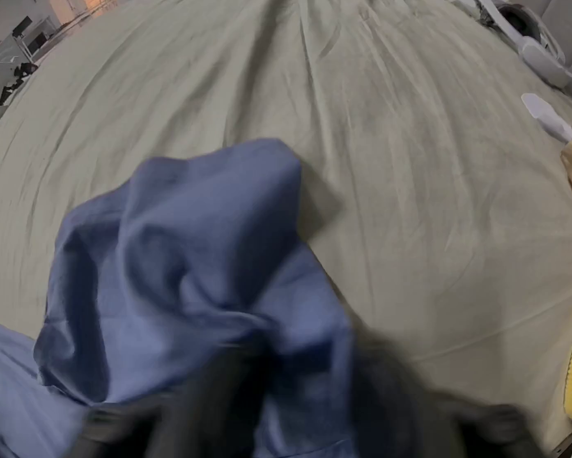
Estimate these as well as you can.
**What's the distance to the point at <152, 173> from the camera position (centimetres)?**
12.2

**What's the distance to the point at <221, 272> from the camera position (centimetres)?**
10.5

**What's the distance to the point at <216, 219> from the camera position (centimetres)?**
10.7

**What's the distance to the point at <144, 225> from the camera position (centimetres)?**
11.1

**What's the distance to the point at <217, 80> from the camera position (centimetres)?**
15.3

**What's the distance to the point at <314, 256> from the camera position (centimetres)?**
11.2

**How far from the camera would you say the point at <278, 185> is (centimetres)?**
11.3

